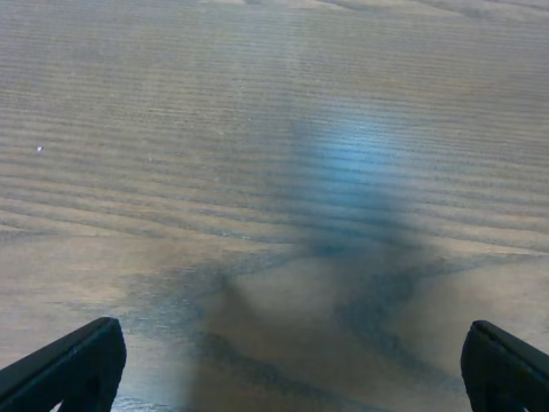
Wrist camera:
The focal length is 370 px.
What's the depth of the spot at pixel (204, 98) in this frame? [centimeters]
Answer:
23.0 centimeters
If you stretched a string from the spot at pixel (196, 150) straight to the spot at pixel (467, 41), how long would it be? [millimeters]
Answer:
201 millimeters
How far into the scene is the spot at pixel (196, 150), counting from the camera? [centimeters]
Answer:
21.4 centimeters
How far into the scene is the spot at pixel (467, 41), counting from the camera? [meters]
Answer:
0.252 meters
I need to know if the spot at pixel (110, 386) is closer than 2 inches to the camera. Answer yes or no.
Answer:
No
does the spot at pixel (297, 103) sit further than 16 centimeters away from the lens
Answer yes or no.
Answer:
Yes
